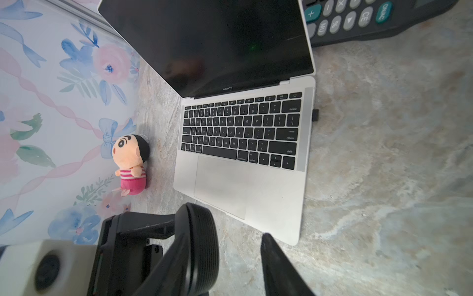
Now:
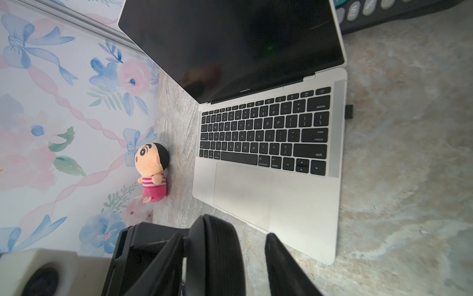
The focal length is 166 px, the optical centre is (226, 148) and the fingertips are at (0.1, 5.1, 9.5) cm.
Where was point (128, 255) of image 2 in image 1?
[115, 241]
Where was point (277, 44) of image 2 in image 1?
[259, 46]
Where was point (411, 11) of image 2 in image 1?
[365, 35]
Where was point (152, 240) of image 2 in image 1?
[138, 226]
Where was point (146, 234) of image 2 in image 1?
[131, 221]
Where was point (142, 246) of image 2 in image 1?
[128, 232]
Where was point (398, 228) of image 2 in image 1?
[347, 213]
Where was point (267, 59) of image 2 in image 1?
[249, 60]
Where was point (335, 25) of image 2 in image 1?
[306, 39]
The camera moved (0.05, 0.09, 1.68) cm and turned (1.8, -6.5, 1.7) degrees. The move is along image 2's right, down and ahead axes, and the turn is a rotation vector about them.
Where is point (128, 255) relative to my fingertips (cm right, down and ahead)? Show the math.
In image 1: (115, 241)
Lens distortion: small, but non-square pixels can throw off triangulation
Depth by eye: about 14.3 cm
Right of the camera: about -8.4 cm
Down from the camera: about 8.7 cm
Offset = (right, down, depth) - fingertips = (-8.4, 8.7, 14.3) - (0.1, 5.1, 9.5) = (-8.5, 3.6, 4.8) cm
Would the fingertips close on that exact spot? no
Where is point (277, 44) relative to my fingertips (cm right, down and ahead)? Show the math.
In image 1: (259, 46)
Lens distortion: small
Corrected for the turn = (259, 46) rotated by (-1.8, 6.5, -1.7) degrees = (275, 49)
Parallax in y = 49 - 44 = 5 px, too small to triangulate
Depth by eye: about 20.7 cm
Right of the camera: about 6.5 cm
Down from the camera: about -12.1 cm
Offset = (right, down, depth) - fingertips = (6.5, -12.1, 20.7) - (0.1, 5.1, 9.5) = (6.4, -17.2, 11.2) cm
Would the fingertips close on that exact spot? no
